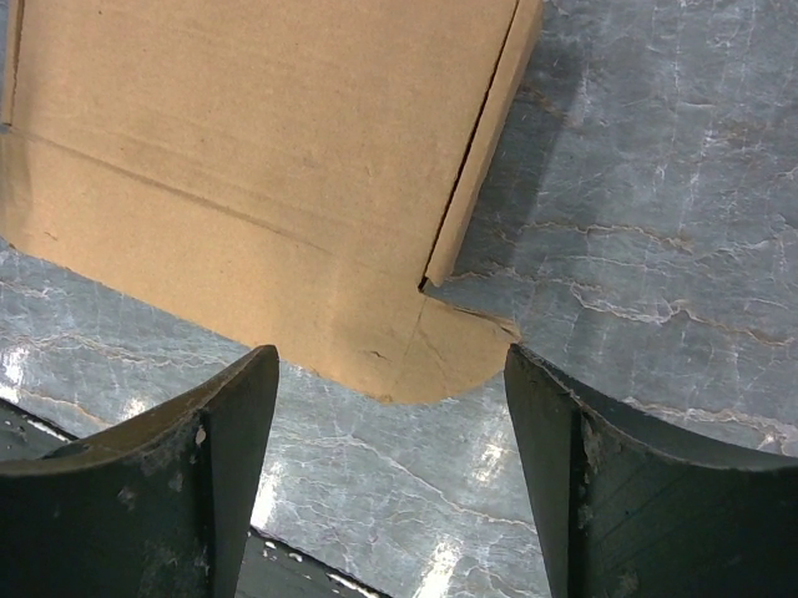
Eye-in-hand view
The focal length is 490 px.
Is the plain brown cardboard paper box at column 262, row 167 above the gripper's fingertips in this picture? Yes.
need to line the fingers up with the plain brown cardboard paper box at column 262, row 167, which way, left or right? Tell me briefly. Confirmed: left.
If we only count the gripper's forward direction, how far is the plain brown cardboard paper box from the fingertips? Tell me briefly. Still 5.8 centimetres.
